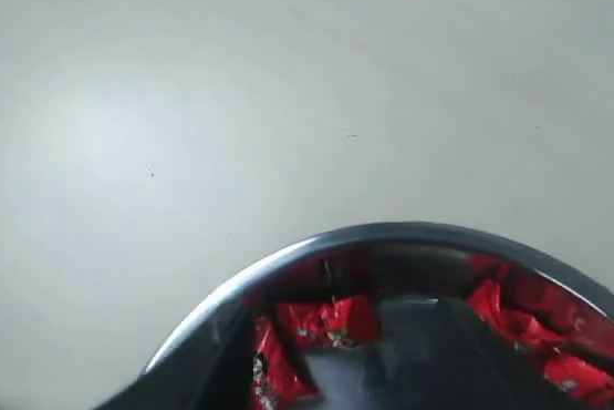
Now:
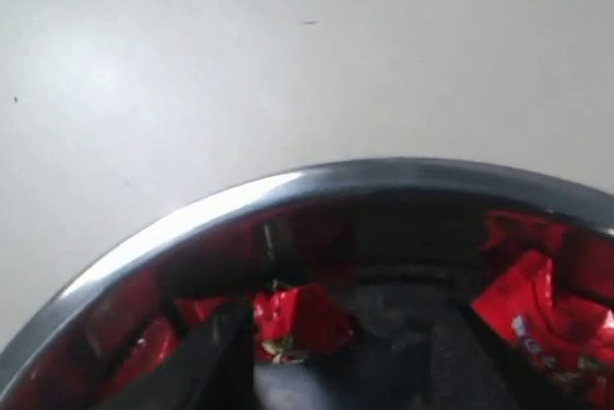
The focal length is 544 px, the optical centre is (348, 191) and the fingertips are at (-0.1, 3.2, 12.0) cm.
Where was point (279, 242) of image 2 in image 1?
[335, 271]
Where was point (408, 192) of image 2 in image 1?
[417, 242]
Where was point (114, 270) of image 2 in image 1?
[239, 285]
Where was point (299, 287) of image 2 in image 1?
[351, 297]
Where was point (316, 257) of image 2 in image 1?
[357, 282]
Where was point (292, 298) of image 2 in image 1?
[347, 304]
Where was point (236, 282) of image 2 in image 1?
[309, 295]
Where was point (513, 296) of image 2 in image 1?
[477, 306]
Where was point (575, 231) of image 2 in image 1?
[511, 266]
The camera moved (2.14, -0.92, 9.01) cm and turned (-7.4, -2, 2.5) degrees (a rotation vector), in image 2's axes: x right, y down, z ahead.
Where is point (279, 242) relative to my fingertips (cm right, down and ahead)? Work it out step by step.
In image 1: (335, 271)
Lens distortion: small
With the camera's turn undone = (335, 271) rotated by (7.4, 2, -2.5) degrees = (356, 200)
Disparity in x = 356 - 279 = 77 px
Pixels from centre = 356 - 348 = 8 px
Depth = (focal length * move right - pixels from centre * move ahead) / disparity = (544 * 2.14 - 8 * 9.01) / 77 = (1164.16 - 72.08) / 77 = 1092.08 / 77 = 14.2 cm
Right of the camera = (x - centre x) * depth / focal length = (279 - 348) * 14.2 / 544 = -1.8 cm
Down from the camera = (y - centre y) * depth / focal length = (242 - 191) * 14.2 / 544 = 1.3 cm
From the fingertips = (right, down, depth) - fingertips = (-1.8, 1.3, 14.2) - (-0.1, 3.2, 12.0) = (-1.7, -1.9, 2.2) cm
Between the fingers? no
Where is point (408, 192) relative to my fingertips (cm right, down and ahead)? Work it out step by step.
In image 1: (417, 242)
Lens distortion: small
With the camera's turn undone = (417, 242) rotated by (7.4, 2, -2.5) degrees = (437, 168)
Disparity in x = 437 - 408 = 29 px
Pixels from centre = 437 - 348 = 89 px
Depth = (focal length * move right - pixels from centre * move ahead) / disparity = (544 * 2.14 - 89 * 9.01) / 29 = (1164.16 - 801.89) / 29 = 362.27 / 29 = 12.5 cm
Right of the camera = (x - centre x) * depth / focal length = (408 - 348) * 12.5 / 544 = 1.4 cm
Down from the camera = (y - centre y) * depth / focal length = (192 - 191) * 12.5 / 544 = 0.0 cm
From the fingertips = (right, down, depth) - fingertips = (1.4, 0.0, 12.5) - (-0.1, 3.2, 12.0) = (1.5, -3.2, 0.5) cm
Between the fingers? no
